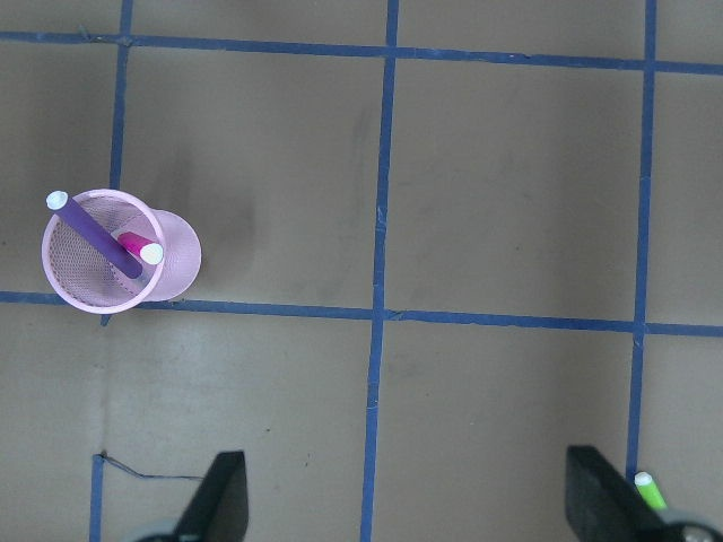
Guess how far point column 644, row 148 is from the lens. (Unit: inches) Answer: 18.9 inches.
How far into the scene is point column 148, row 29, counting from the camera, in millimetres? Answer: 481 millimetres.
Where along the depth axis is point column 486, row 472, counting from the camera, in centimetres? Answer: 47.9 centimetres.
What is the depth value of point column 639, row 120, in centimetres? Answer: 48.1 centimetres.
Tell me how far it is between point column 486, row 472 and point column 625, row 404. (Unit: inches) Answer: 5.6 inches.
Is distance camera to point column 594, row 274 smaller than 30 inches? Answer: Yes.
